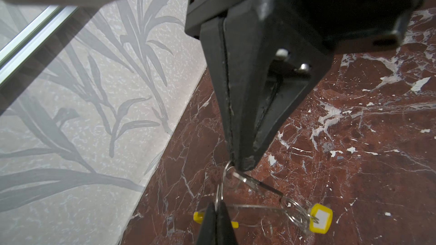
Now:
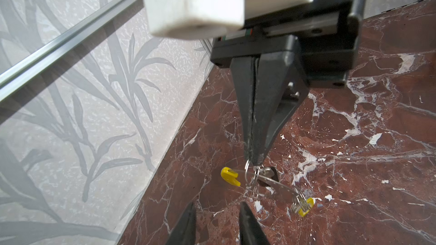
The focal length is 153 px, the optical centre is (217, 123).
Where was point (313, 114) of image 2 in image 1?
[342, 63]
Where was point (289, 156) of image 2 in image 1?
[309, 111]
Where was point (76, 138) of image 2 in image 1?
[97, 99]
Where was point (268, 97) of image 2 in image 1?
moved
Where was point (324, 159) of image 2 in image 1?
[350, 111]
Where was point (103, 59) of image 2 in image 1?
[112, 18]
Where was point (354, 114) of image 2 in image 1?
[394, 59]
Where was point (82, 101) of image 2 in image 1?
[97, 63]
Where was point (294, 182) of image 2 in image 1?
[313, 137]
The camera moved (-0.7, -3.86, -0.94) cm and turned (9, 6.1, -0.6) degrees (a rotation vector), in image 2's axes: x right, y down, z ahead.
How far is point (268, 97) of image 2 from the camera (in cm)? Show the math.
Same point in image 1: it moved, so can't triangulate
Depth ≈ 10.6 cm
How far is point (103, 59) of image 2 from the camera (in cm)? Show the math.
Same point in image 1: (112, 18)
Lens distortion: small, but non-square pixels can throw off triangulation
Depth ≈ 45.1 cm
